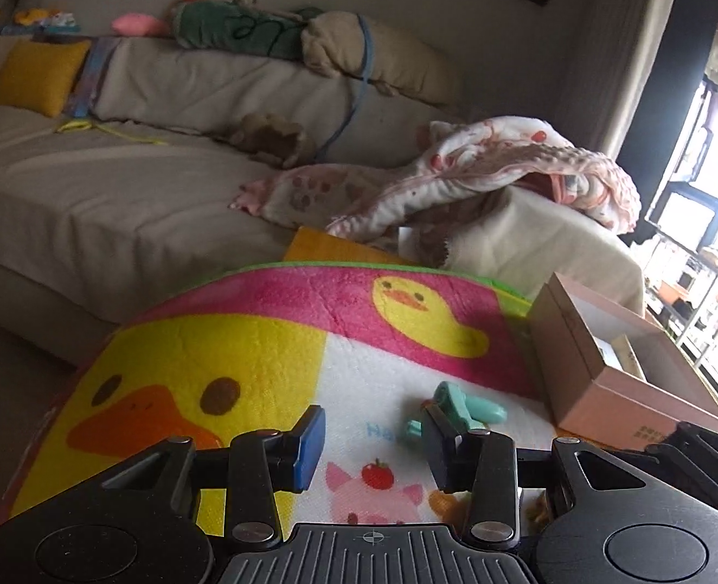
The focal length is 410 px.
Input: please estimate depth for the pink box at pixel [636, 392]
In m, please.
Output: 0.259 m
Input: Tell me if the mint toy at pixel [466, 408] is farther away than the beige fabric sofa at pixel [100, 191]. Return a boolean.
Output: False
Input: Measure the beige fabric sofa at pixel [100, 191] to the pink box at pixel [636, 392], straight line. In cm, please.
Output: 77.4 cm
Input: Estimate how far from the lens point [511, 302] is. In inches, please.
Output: 18.9 in
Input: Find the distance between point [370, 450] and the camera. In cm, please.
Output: 21.1 cm
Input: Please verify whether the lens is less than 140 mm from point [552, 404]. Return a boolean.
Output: False
